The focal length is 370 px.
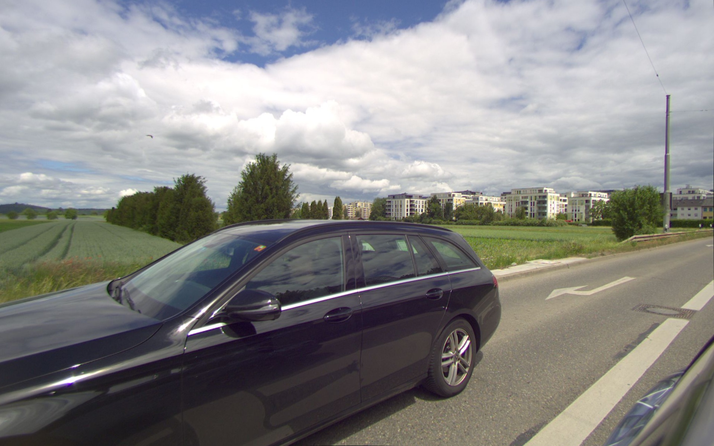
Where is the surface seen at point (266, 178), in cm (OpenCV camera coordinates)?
(-410, -186, 1775)

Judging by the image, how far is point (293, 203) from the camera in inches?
730

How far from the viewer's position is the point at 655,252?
16.5 m

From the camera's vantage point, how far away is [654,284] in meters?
8.59

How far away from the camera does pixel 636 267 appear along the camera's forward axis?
11513mm

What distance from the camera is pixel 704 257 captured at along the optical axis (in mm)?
14824

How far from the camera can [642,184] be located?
2237cm

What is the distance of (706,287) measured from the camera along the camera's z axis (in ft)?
27.1

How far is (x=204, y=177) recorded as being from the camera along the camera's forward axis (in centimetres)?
3243

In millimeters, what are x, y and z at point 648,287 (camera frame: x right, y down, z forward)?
(6534, 1455, 8149)

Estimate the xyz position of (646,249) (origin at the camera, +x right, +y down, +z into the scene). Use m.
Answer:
(14.18, 1.45, 17.79)

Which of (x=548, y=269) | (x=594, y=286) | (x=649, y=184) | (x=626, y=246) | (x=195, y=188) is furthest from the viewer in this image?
(x=195, y=188)

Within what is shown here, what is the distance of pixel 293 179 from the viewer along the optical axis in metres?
17.3

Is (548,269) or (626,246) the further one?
(626,246)

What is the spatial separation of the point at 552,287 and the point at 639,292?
161cm

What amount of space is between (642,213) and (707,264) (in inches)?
431

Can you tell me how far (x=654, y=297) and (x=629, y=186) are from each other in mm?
20253

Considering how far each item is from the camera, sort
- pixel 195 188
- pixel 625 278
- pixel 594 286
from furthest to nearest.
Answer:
pixel 195 188, pixel 625 278, pixel 594 286

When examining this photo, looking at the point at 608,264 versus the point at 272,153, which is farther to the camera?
the point at 272,153

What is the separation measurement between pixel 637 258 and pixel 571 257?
3.49 m

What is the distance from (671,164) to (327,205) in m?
26.3

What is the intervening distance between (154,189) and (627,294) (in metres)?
43.7

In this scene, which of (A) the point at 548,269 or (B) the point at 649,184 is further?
(B) the point at 649,184
